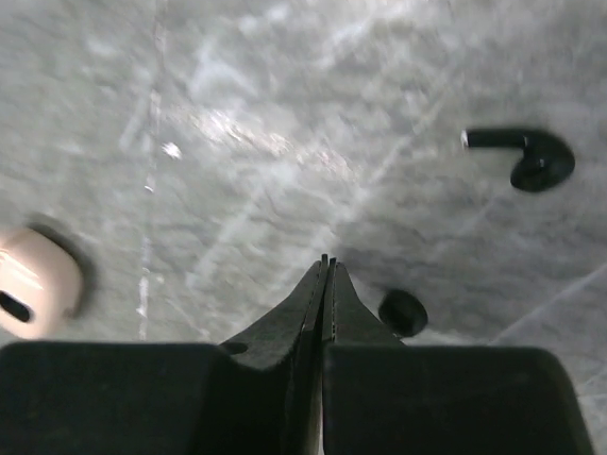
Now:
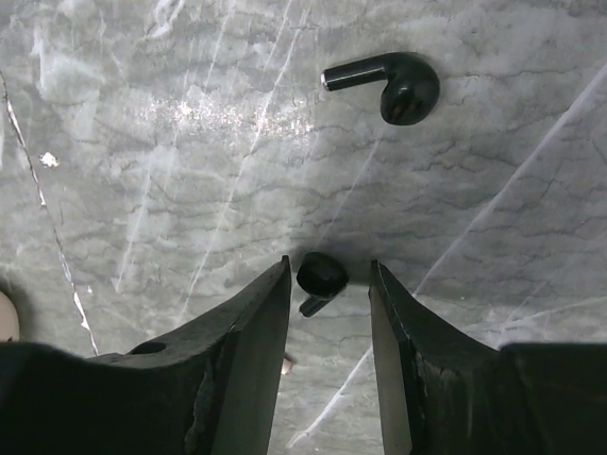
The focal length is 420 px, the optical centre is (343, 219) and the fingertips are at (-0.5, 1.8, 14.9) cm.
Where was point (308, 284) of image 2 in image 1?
[388, 319]
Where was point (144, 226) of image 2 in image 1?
[238, 230]
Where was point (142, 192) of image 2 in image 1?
[250, 199]
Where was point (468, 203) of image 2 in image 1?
[561, 275]
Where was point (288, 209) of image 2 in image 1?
[387, 245]
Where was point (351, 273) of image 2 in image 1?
[430, 317]
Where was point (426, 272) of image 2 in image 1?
[501, 331]
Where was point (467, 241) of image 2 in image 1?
[549, 311]
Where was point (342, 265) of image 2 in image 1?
[424, 308]
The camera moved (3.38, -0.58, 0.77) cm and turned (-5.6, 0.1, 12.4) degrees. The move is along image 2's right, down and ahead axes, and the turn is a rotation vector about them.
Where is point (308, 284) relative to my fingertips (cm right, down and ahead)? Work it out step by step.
In image 1: (388, 319)
Lens distortion: small
Corrected for the turn = (388, 319) rotated by (5.6, -0.1, -12.4) degrees = (402, 265)
Shift in x = 402 − 308 = 94 px
Pixels from centre = 402 − 343 = 59 px
Depth = (focal length × move right − pixels from centre × move ahead) ÷ shift = (420 × 3.38 − 59 × 0.77) ÷ 94 = (1419.6 − 45.43) ÷ 94 = 1374.17 ÷ 94 = 14.6 cm
Right of the camera = (x − centre x) × depth ÷ focal length = (308 − 343) × 14.6 ÷ 420 = -1.2 cm
Down from the camera = (y − centre y) × depth ÷ focal length = (284 − 219) × 14.6 ÷ 420 = 2.3 cm
From the fingertips = (right, down, depth) − fingertips = (-1.2, 2.3, 14.6) − (-0.5, 1.8, 14.9) = (-0.7, 0.5, -0.3) cm
Between the fingers? yes
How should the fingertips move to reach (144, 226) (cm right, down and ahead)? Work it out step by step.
In image 1: (238, 230)
Lens distortion: small
Corrected for the turn = (238, 230) rotated by (5.6, -0.1, -12.4) degrees = (238, 212)
Shift in x = 238 − 144 = 94 px
Pixels from centre = 238 − 343 = -105 px
Depth = (focal length × move right − pixels from centre × move ahead) ÷ shift = (420 × 3.38 − (-105) × 0.77) ÷ 94 = (1419.6 − (-80.85)) ÷ 94 = 1500.45 ÷ 94 = 16.0 cm
Right of the camera = (x − centre x) × depth ÷ focal length = (144 − 343) × 16.0 ÷ 420 = -7.6 cm
Down from the camera = (y − centre y) × depth ÷ focal length = (226 − 219) × 16.0 ÷ 420 = 0.3 cm
From the fingertips = (right, down, depth) − fingertips = (-7.6, 0.3, 16.0) − (-0.5, 1.8, 14.9) = (-7.1, -1.5, 1.1) cm
Between the fingers? no
